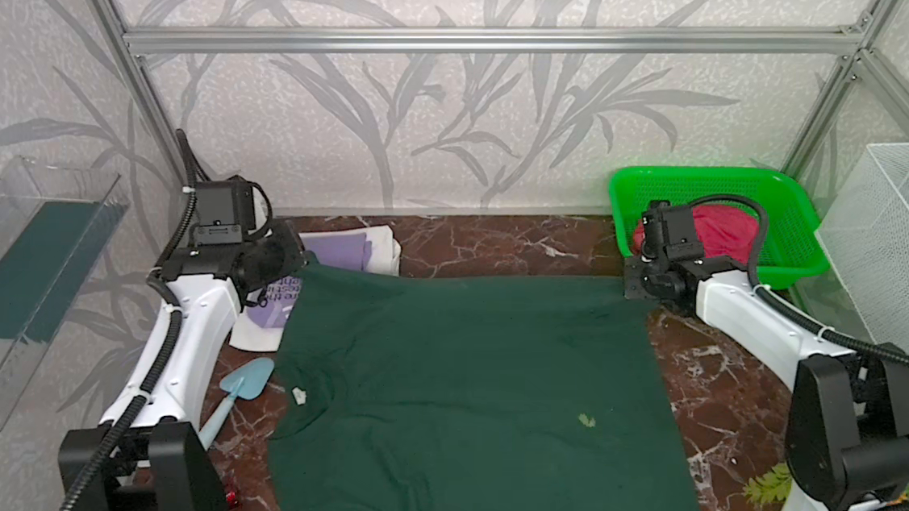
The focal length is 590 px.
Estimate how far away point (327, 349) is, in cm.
101.2
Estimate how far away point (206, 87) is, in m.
1.06
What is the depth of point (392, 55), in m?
1.02
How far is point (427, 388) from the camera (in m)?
0.97
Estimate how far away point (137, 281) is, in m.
1.05
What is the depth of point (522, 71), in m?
1.05
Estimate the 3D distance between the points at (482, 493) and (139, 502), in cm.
51.4
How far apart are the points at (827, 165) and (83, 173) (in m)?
1.27
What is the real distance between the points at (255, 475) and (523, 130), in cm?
76.2
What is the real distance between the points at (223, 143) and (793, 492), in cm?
106.9
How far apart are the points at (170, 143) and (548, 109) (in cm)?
70.5
